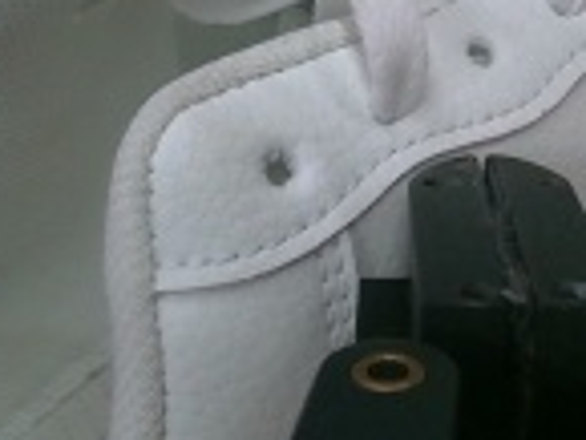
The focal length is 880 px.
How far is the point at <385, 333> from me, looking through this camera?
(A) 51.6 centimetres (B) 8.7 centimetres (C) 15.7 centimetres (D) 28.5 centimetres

B

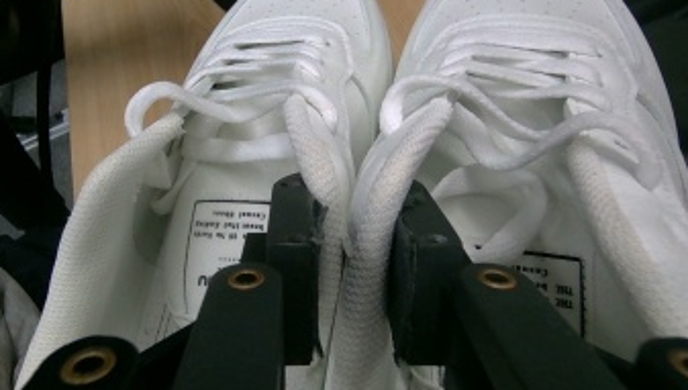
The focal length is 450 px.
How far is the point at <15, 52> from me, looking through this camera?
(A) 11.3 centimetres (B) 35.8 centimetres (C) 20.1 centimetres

B

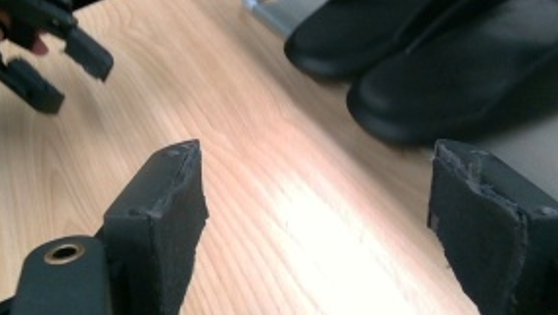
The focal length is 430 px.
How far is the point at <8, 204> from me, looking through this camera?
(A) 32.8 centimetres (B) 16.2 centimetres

A

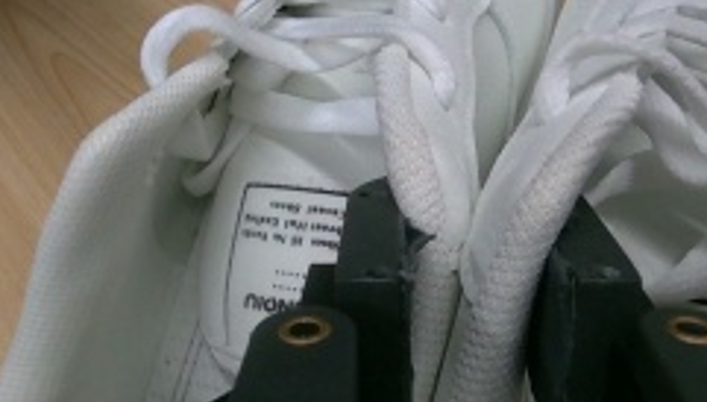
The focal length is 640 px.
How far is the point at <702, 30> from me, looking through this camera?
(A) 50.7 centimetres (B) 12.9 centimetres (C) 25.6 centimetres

B

